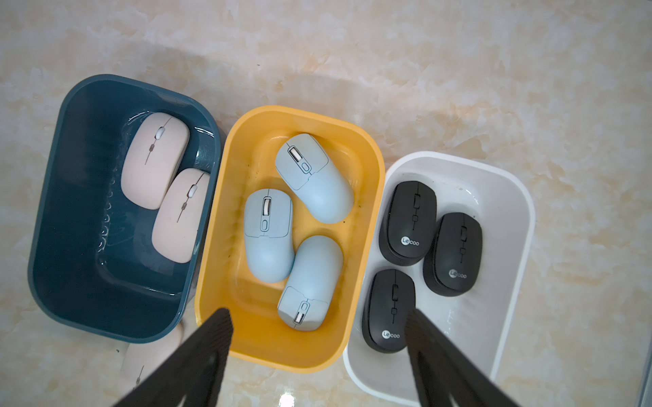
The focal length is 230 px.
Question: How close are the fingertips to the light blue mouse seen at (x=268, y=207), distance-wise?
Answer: About 184mm from the light blue mouse seen at (x=268, y=207).

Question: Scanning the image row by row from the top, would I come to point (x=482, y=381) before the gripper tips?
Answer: No.

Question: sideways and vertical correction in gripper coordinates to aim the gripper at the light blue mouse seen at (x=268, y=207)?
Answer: The alignment correction needed for the light blue mouse seen at (x=268, y=207) in the end effector's frame is 62mm to the left and 40mm down.

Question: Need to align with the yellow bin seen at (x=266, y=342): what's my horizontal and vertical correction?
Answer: Go 62mm to the left and 163mm down.

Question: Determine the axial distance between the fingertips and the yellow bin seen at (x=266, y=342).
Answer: 98mm along the approach axis.

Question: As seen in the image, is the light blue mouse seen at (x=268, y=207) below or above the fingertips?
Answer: The light blue mouse seen at (x=268, y=207) appears above the fingertips in the image.

